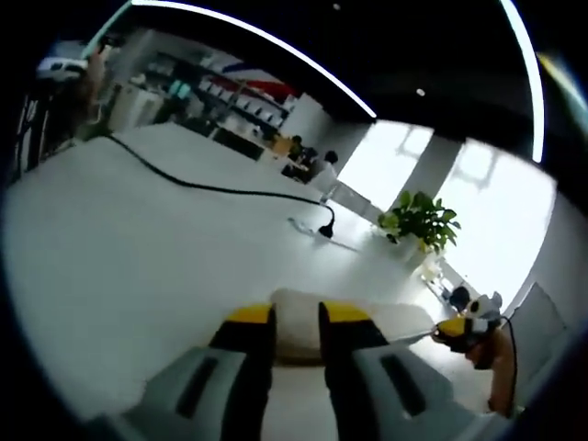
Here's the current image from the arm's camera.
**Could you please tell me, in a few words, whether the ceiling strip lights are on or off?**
They are switched on

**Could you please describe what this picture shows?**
A wide-angle view past a gripper's two jaws shows a white table with a black cable and a leafy green plant on it, in a room with bright windows, strip lights and people in the background.

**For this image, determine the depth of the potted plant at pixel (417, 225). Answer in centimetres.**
80.5

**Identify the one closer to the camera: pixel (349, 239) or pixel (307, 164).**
pixel (349, 239)

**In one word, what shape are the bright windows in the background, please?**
Rectangular

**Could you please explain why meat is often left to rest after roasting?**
Resting helps the meat hold on to its juices when it is carved.

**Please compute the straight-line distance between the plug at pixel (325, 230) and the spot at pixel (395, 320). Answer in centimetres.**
28.0

